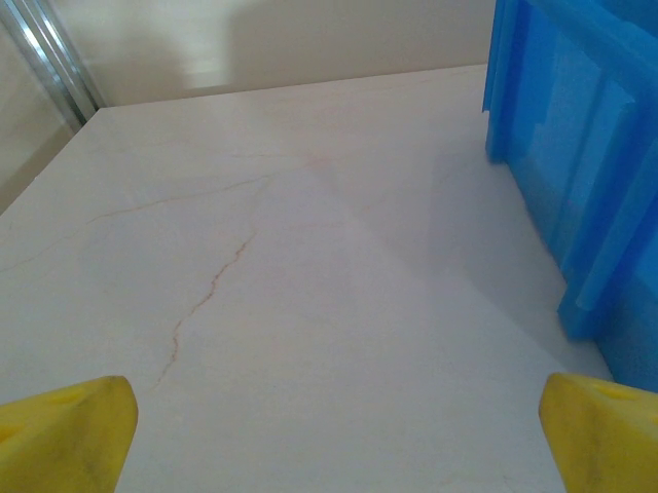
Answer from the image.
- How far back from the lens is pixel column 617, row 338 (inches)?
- 6.0 in
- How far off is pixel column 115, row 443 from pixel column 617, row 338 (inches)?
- 6.7 in
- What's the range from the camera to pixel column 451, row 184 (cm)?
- 26.1 cm
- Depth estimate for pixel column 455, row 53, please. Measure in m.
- 0.414 m
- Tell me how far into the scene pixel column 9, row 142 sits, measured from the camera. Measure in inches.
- 14.8 in
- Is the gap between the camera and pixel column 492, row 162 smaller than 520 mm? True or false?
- True
